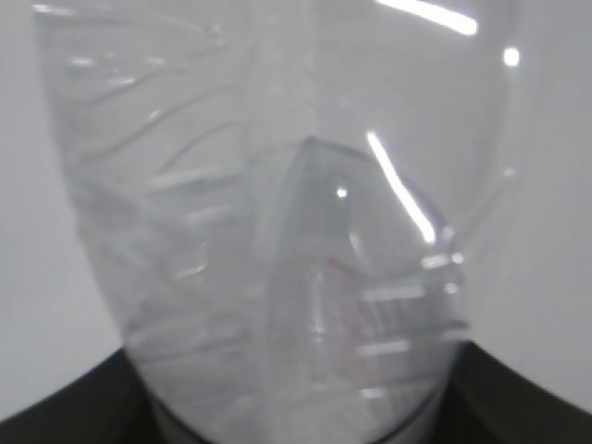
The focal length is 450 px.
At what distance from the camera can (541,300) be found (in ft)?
0.99

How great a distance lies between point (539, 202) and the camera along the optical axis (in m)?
0.31

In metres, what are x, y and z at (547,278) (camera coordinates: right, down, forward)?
(0.164, 0.048, 0.301)

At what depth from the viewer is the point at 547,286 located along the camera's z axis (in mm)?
301

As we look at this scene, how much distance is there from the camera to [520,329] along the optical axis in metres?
0.30

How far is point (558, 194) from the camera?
310 mm

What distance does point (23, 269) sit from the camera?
299 millimetres

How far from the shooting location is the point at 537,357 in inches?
11.62

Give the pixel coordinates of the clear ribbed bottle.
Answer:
(278, 231)

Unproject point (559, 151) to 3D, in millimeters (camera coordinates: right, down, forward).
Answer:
(180, -37, 315)

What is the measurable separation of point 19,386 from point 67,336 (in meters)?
0.04

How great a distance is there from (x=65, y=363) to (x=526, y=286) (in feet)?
1.00

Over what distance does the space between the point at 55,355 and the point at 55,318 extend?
24mm

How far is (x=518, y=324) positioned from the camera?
297mm
